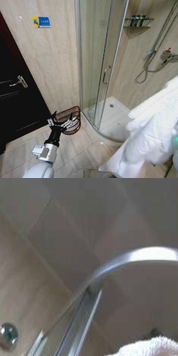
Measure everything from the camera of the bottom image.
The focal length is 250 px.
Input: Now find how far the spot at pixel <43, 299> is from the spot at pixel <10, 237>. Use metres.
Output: 0.320
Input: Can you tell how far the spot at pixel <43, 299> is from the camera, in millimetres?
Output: 1417
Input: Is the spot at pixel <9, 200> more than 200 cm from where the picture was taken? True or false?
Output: false
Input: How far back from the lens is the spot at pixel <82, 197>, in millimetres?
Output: 1309
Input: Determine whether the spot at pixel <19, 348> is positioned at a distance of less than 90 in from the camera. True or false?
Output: true
